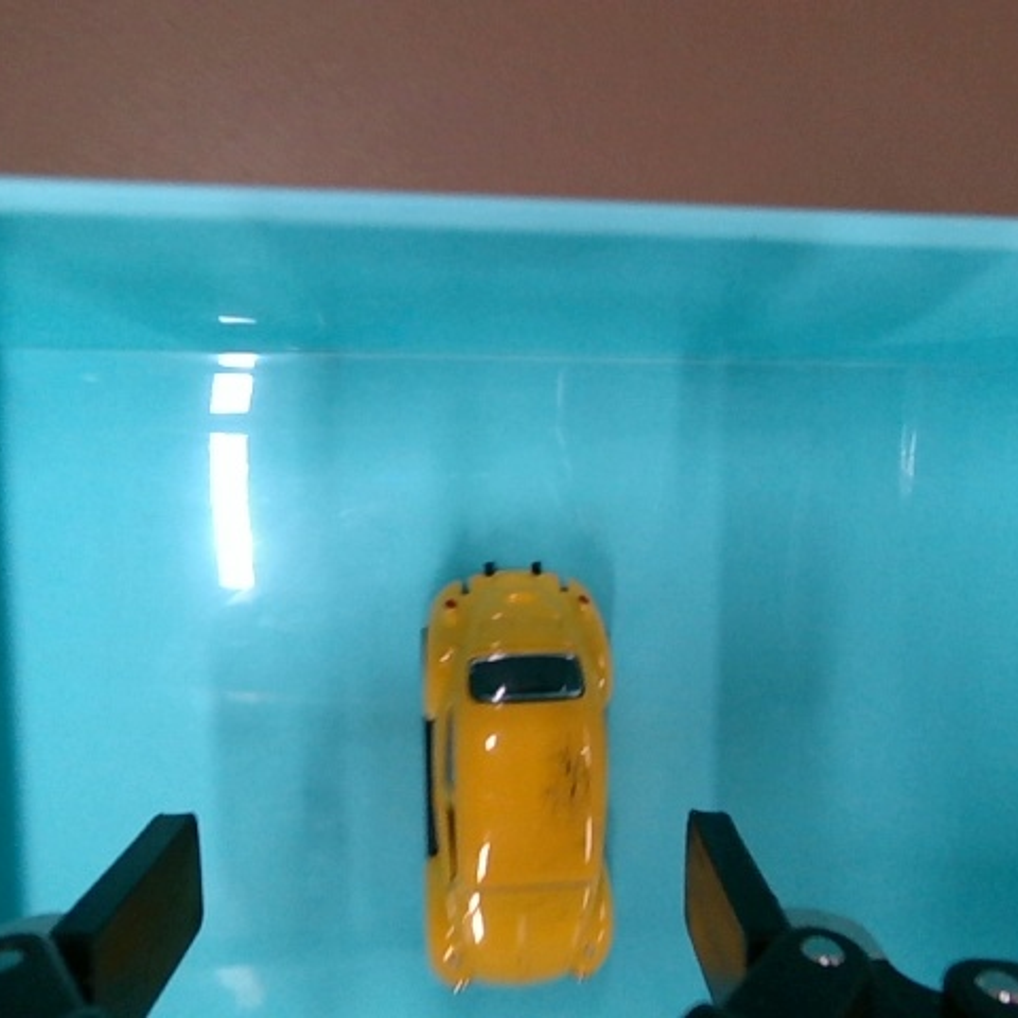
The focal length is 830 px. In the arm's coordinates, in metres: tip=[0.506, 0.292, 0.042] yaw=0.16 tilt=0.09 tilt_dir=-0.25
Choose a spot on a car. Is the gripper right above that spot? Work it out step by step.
Car: pixel (518, 775)
Spot straight below the gripper: (444, 808)
Gap right in the image ≈ 0.015 m
Gap up in the image ≈ 0.010 m
Image right, in the arm's axes = (cos(yaw), sin(yaw)) = (cos(0.16), sin(0.16)) = (0.987, 0.159)
Image up, in the arm's axes = (-sin(yaw), cos(yaw)) = (-0.159, 0.987)
Move = gap right × image right + gap up × image up = 0.015 × (0.987, 0.159) + 0.010 × (-0.159, 0.987) = (0.013, 0.012) m
New position = tip + move = (0.506, 0.292) + (0.013, 0.012) = (0.519, 0.304) m
Distance to move = √(0.013² + 0.012²) = 0.018 m
Lined up (within 0.02 m)? 0.018 < 0.02, so yes
